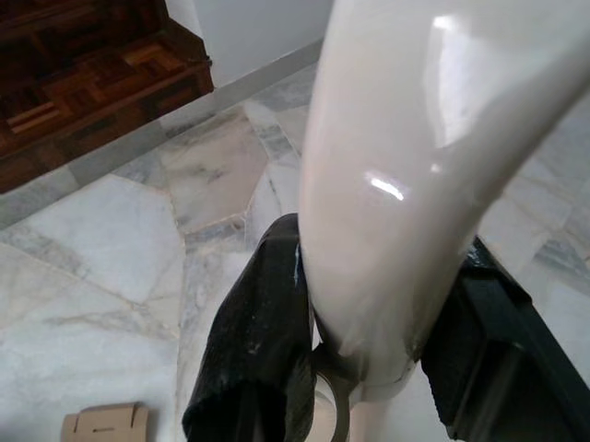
Is the spot at [171, 191] at less than 0.61 m from the camera?
A: Yes
B: No
Answer: B
What's the camera depth reading for the spot at [225, 197]?
A: 1.55 m
B: 0.66 m
C: 1.01 m
Answer: C
How far does the camera sit from the spot at [74, 243]?
A: 0.57 m
B: 0.94 m
Answer: B
What depth would a depth sensor at the camera report for the spot at [550, 178]?
A: 1.69 m
B: 0.63 m
C: 1.04 m
Answer: C
